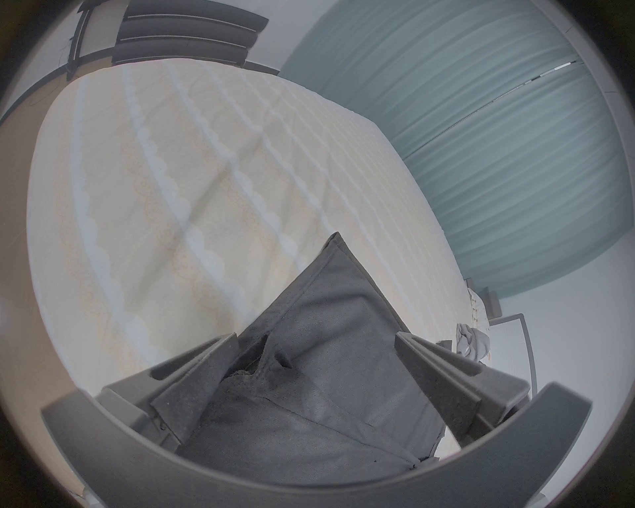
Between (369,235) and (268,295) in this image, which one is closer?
(268,295)

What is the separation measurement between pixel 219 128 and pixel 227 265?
0.609 ft

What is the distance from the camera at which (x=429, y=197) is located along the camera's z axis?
1244 mm

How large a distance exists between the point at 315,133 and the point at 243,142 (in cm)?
19.9

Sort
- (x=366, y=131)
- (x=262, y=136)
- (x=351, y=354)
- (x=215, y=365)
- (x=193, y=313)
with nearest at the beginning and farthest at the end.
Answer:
(x=215, y=365) < (x=193, y=313) < (x=351, y=354) < (x=262, y=136) < (x=366, y=131)

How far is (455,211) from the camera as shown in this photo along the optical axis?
117.0 centimetres

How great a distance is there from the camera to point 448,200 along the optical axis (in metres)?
1.16

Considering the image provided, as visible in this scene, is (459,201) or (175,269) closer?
(175,269)

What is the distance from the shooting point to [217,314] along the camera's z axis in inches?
4.68

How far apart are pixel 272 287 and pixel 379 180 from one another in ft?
1.47

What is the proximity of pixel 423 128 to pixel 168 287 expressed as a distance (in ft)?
5.38

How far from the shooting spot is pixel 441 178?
111.6 centimetres

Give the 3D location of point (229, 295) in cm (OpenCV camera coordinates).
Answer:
(-7.2, 3.5, 13.0)

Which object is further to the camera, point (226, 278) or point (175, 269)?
point (226, 278)

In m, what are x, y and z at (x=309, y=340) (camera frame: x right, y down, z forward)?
(-0.008, 0.084, 0.155)

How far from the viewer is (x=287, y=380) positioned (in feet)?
0.41

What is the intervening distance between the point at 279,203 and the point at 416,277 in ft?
1.21

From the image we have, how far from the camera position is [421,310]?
352 millimetres

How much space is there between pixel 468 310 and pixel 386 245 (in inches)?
43.01

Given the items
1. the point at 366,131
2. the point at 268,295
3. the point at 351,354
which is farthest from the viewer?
the point at 366,131

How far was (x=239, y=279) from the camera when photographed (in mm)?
140

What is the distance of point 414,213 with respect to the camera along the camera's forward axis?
597 mm

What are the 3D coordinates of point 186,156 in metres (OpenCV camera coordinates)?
(-0.136, -0.101, 0.137)
